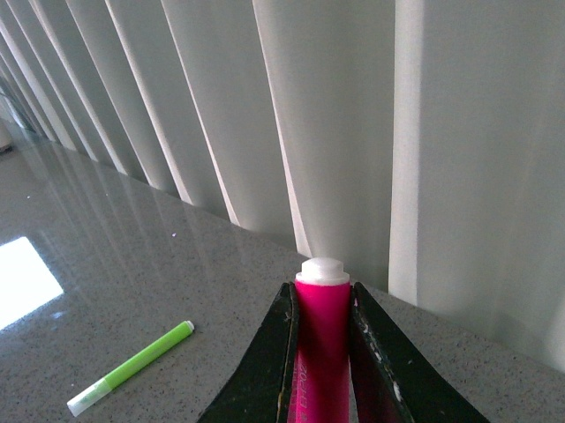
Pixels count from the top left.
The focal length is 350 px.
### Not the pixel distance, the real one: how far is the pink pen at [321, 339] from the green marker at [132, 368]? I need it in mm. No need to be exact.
around 345 mm

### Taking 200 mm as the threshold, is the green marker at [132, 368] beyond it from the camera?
yes

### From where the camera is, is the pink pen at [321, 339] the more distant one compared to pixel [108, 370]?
no

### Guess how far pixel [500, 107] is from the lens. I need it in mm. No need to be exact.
around 251 mm

